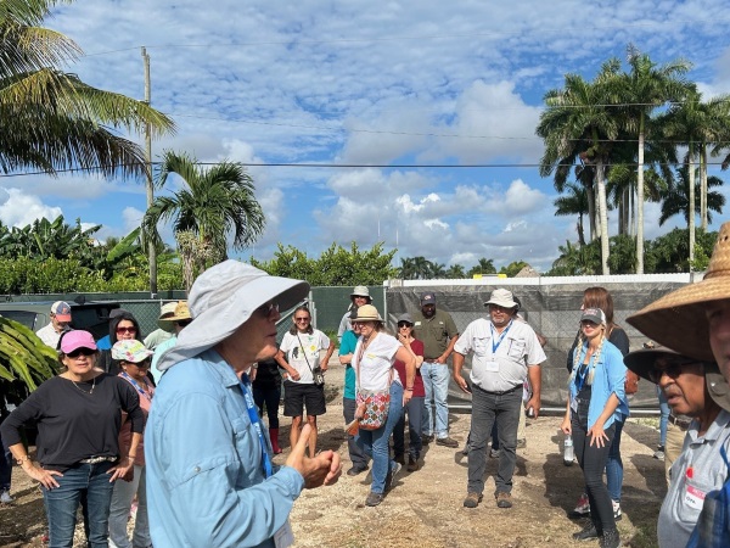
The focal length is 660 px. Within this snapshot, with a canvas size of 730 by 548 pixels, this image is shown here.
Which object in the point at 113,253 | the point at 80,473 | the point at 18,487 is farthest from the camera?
the point at 113,253

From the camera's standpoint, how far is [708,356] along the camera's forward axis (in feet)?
6.07

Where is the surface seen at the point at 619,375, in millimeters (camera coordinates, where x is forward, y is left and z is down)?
(4609, -1809, 721)

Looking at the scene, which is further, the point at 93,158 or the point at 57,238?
the point at 57,238

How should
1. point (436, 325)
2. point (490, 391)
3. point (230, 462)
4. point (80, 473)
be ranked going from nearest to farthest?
1. point (230, 462)
2. point (80, 473)
3. point (490, 391)
4. point (436, 325)

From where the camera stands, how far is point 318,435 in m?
8.54

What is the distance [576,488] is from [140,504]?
13.3 feet

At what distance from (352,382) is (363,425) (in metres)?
1.28

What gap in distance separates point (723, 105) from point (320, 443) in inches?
1435

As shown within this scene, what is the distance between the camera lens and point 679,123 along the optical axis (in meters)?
36.6

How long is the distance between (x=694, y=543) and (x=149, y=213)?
1273 centimetres

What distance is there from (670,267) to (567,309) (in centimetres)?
3582

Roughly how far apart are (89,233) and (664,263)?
1307 inches

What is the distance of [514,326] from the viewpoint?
573 cm

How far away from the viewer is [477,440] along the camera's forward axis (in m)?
5.66

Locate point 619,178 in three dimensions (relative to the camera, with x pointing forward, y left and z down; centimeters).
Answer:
(3842, -1508, -565)

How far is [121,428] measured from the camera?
13.7 ft

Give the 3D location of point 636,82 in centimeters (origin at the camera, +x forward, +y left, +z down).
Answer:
(3344, -1401, -987)

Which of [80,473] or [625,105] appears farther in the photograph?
[625,105]

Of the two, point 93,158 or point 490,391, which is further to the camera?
point 93,158

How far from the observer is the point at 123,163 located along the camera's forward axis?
11.1m

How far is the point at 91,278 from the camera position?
24168mm

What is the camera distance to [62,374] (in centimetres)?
410
